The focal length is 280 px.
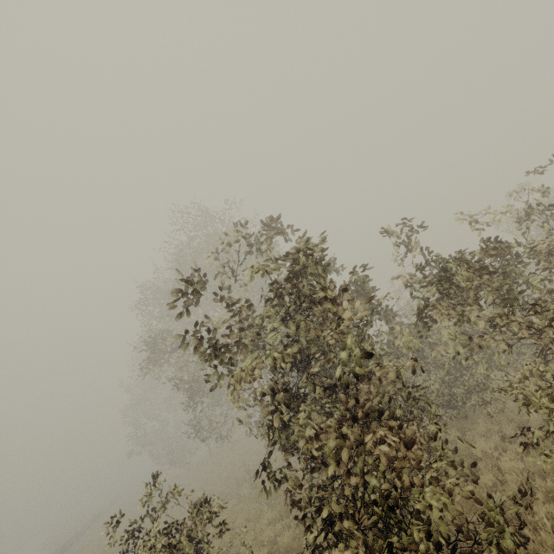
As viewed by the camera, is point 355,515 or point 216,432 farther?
point 216,432

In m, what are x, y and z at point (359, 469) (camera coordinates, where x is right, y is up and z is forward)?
(1.13, -2.64, 3.79)

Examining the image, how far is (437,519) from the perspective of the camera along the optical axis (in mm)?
3646

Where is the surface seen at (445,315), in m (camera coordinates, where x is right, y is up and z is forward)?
(2.91, -0.67, 4.79)

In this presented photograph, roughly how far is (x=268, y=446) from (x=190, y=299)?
287cm

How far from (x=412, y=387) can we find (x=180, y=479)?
34.4 meters

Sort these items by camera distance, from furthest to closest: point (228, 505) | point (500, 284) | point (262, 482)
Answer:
1. point (228, 505)
2. point (500, 284)
3. point (262, 482)

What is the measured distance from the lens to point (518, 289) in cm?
2083

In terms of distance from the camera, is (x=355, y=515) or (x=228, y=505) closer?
(x=355, y=515)

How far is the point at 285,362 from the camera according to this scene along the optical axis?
14.1 feet

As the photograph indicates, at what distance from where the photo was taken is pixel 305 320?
439cm

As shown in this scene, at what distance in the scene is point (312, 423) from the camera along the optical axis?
427cm

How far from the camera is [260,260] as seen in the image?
18.7 m

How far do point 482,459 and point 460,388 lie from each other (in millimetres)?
2030

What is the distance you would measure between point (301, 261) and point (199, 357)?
6.84 ft

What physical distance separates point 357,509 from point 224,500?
16209mm

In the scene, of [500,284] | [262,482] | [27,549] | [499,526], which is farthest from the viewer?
[27,549]

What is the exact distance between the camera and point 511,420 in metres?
8.87

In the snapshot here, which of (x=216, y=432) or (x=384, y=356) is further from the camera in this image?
(x=216, y=432)

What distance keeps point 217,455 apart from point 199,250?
26950 millimetres

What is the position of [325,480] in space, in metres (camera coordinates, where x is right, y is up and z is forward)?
(0.78, -3.29, 4.47)

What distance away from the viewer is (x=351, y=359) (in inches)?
206
